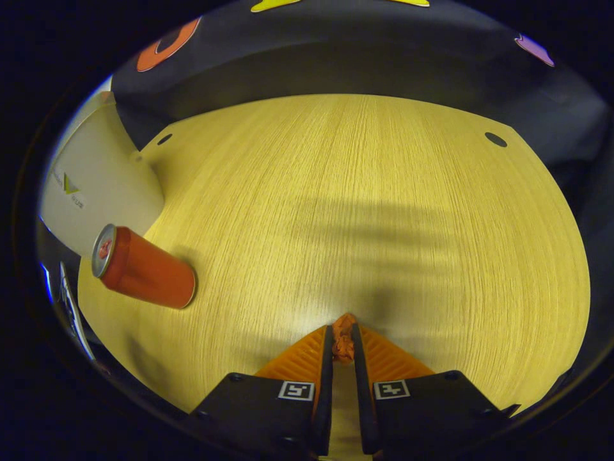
Say how much deeper point (231,295) sits than the squeezed orange crumpled paper at (342,339). I need it in centimetres. Roughly is fine.
about 8 centimeters
Between point (258,127) and point (225,347), which is further from where the shot was taken?
point (258,127)
What is the distance between the camera and the wooden table at (368,211) (centimetres)? Roughly is fine.
about 21 centimeters
Along the viewing direction, how far away is point (297,87) (centimetres)? Roughly is fine.
about 38 centimeters
distance camera point (423,132)
I need it in centimetres. Roughly is fine.
about 27 centimeters
How far away from the viewer does point (186,279) sit (centimetres)? Roughly is fine.
about 17 centimeters
Tell me the distance from the viewpoint to point (502,232). I need it in centimetres. Roughly is fine.
about 17 centimeters
